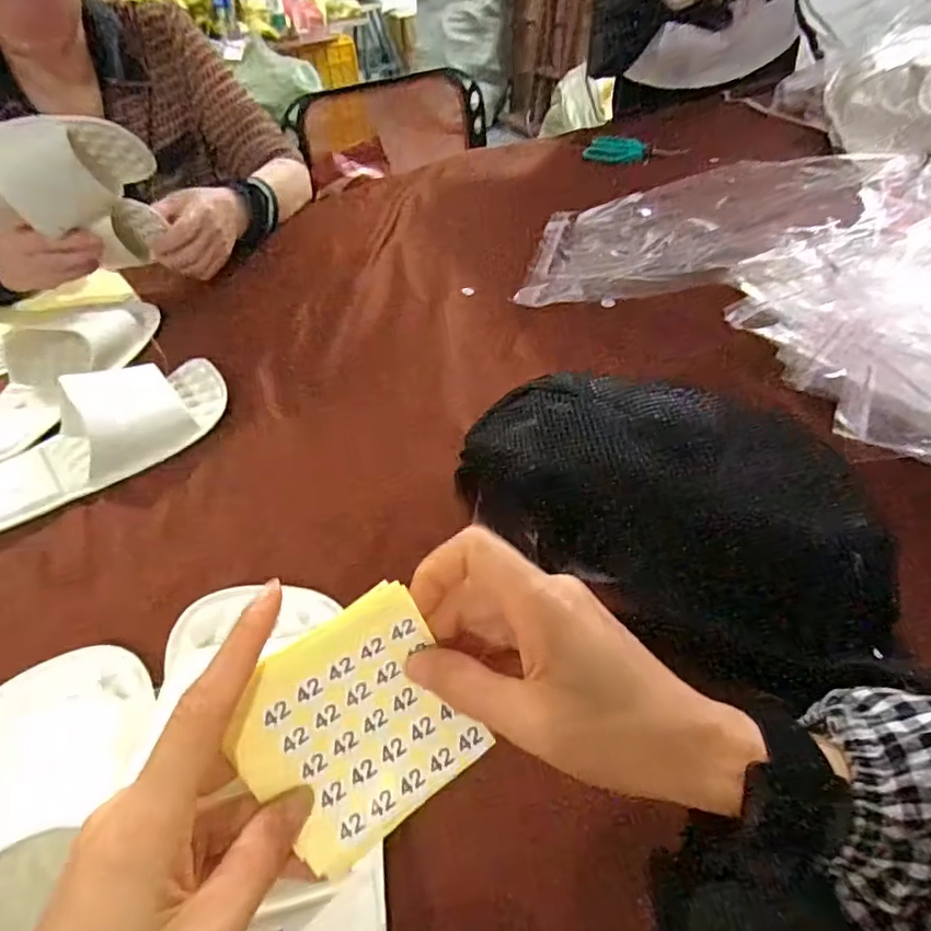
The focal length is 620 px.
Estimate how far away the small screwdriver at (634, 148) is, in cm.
91.8
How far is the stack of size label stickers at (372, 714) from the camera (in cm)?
24.7
